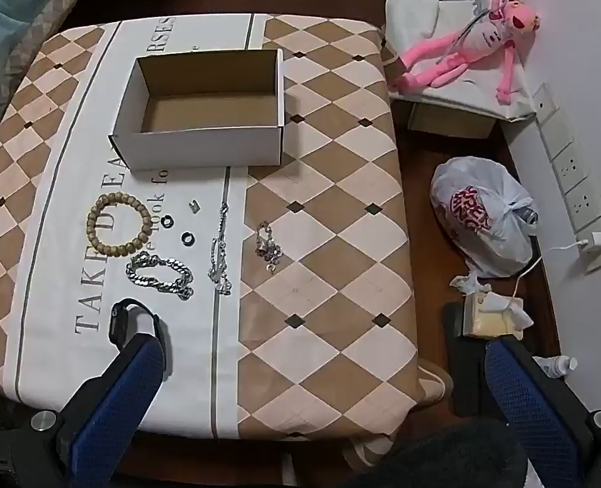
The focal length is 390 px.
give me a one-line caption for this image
A top-down view of a cloth-covered table with an open box and some jewellery laid out on it, between two dark blue gripper fingers.
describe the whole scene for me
A table covered with a brown, cream and white cloth holds an open empty box, a beaded bracelet, chains, small rings and a black wrist band. To the right, a pink plush toy and a tied white plastic bag sit near a wall with sockets. Two dark blue gripper fingers show at the bottom corners.
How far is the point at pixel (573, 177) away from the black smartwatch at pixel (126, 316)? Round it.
84 centimetres
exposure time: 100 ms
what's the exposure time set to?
The exposure time is 100 ms.
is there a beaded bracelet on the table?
Yes, there is.
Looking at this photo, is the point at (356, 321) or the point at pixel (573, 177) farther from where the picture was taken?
The point at pixel (573, 177)
